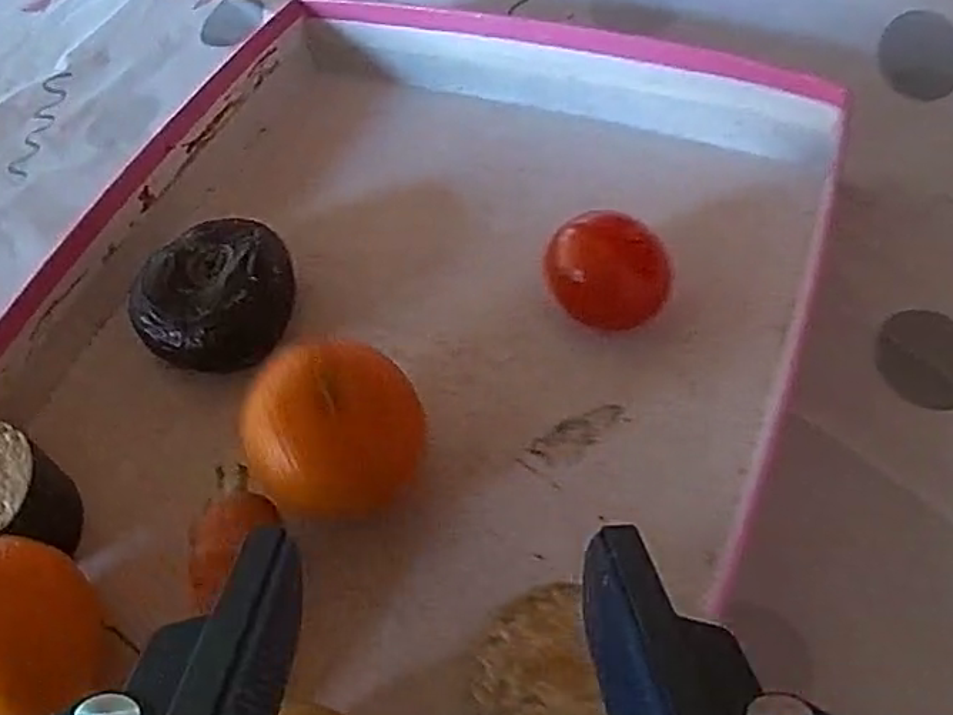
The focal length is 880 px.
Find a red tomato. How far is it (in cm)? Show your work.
Location: (607, 271)
Edge pixels: (542, 271), (674, 271)
Size in pixels = 674 - 542 = 132 px
True size: about 3.2 cm
Distance from the camera = focal length * true size / size in pixels = 880 * 3.2 / 132 = 21.3 cm
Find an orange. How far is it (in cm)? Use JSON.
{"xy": [333, 428], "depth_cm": 18.2}
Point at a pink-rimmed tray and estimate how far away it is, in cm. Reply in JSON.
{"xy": [557, 44], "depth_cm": 25.6}
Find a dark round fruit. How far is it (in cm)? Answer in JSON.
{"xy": [211, 293], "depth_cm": 21.8}
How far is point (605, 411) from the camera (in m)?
0.20
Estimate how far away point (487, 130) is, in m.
0.27
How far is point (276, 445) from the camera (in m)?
0.18
